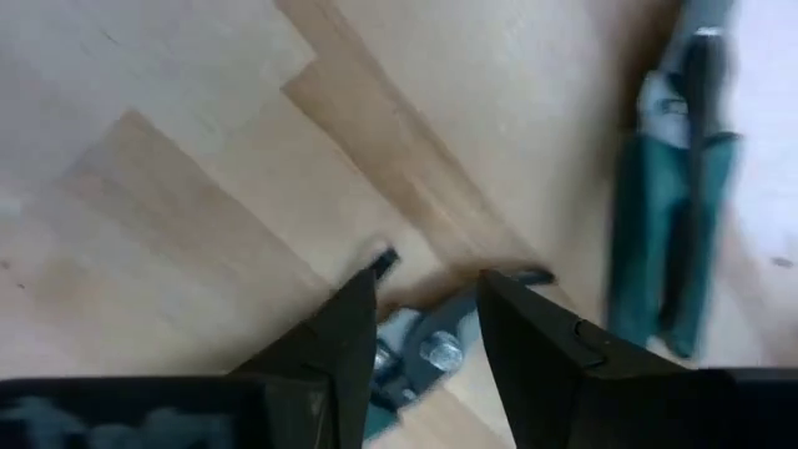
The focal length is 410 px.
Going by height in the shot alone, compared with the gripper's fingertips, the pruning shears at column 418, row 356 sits lower.
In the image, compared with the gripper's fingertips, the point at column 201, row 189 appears higher.
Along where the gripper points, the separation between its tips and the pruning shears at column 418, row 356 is 0.021 meters.
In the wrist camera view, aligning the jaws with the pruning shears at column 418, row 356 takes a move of 0.003 meters left and 0.038 meters down.
